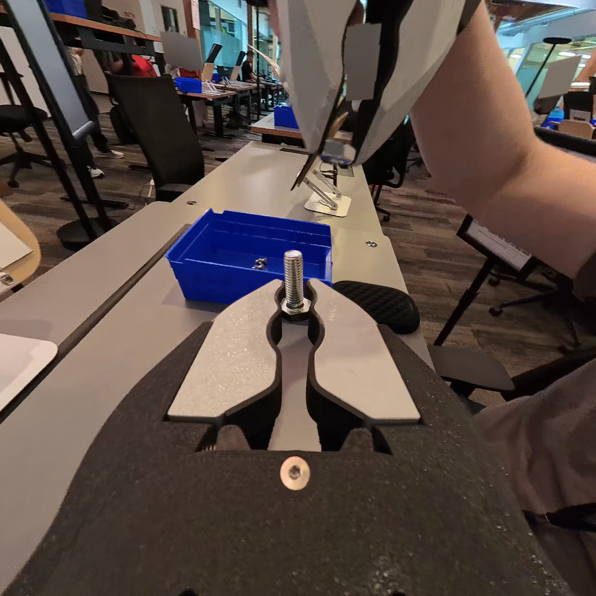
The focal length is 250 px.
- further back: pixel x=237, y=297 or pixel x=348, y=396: pixel x=237, y=297
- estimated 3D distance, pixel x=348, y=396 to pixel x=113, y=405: 38 cm
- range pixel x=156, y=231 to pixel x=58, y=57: 57 cm
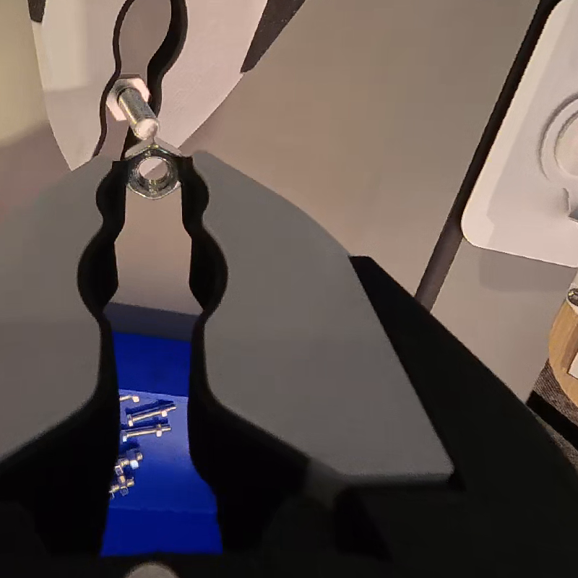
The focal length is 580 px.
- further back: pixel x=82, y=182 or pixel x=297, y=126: pixel x=297, y=126
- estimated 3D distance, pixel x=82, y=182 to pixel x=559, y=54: 51 cm
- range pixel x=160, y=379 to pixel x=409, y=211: 26 cm
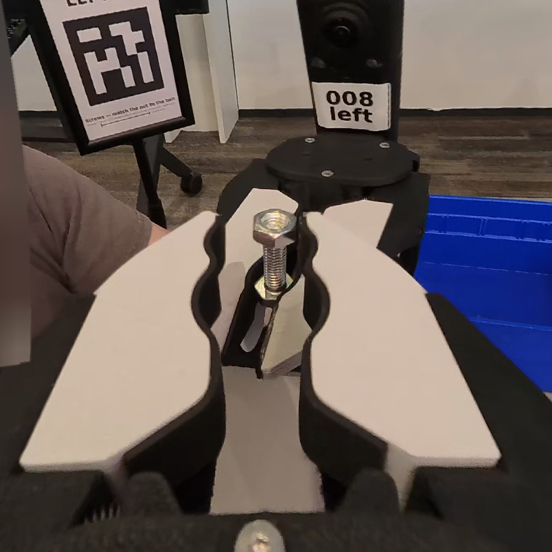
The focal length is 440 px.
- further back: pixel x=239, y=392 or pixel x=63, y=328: pixel x=239, y=392
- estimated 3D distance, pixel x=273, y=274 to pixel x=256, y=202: 6 cm
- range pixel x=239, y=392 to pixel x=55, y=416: 43 cm
